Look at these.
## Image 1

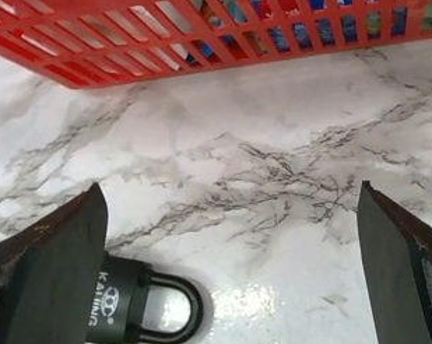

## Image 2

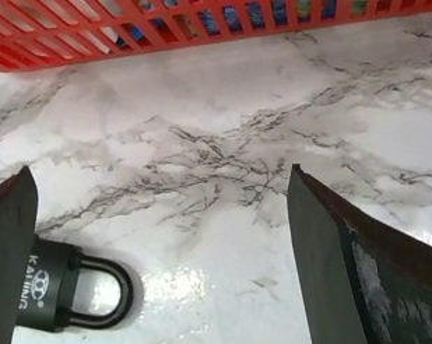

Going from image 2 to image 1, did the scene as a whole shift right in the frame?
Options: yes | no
yes
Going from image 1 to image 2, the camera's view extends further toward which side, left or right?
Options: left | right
right
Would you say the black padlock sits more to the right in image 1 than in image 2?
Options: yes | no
yes
